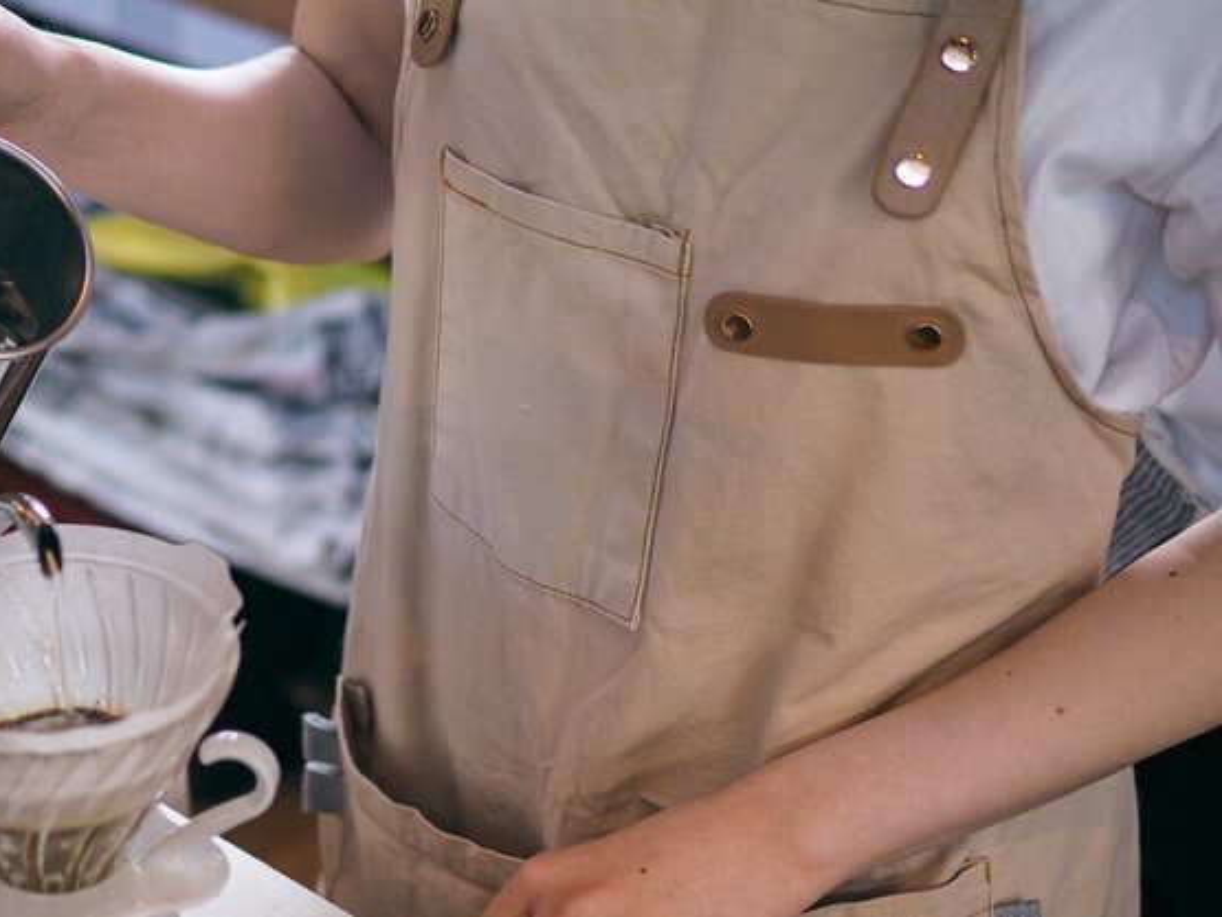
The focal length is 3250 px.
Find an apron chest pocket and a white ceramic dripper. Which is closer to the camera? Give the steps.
Apron chest pocket: pixel (554, 383), depth ≈ 103.3 cm
White ceramic dripper: pixel (56, 658), depth ≈ 92.3 cm
Depths: 92.3 < 103.3
Closer: white ceramic dripper
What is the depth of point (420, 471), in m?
1.11
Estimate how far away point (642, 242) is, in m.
1.00
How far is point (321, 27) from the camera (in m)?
1.18
